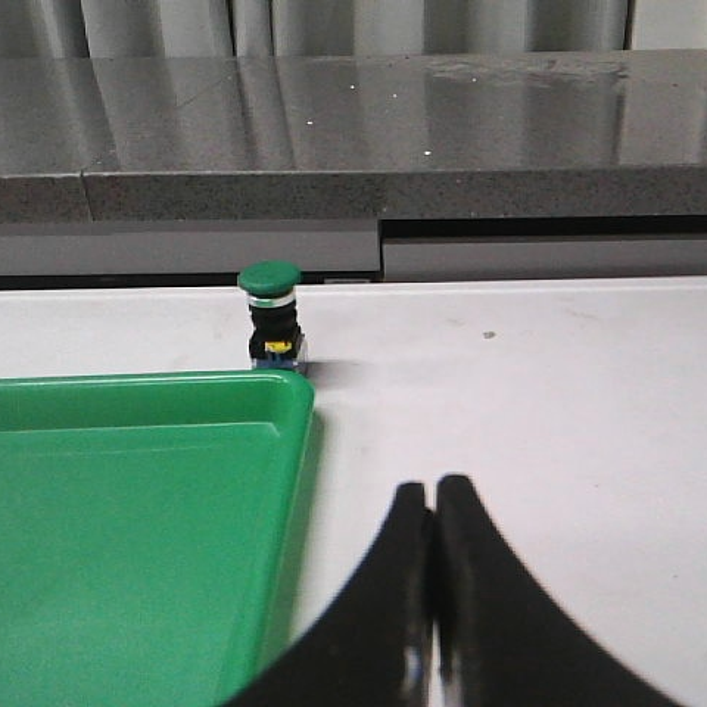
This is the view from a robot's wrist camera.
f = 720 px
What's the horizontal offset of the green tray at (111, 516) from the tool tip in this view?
0.162 m to the left
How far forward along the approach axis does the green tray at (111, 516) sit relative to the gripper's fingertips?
approximately 0.209 m
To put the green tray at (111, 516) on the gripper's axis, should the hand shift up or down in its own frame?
down
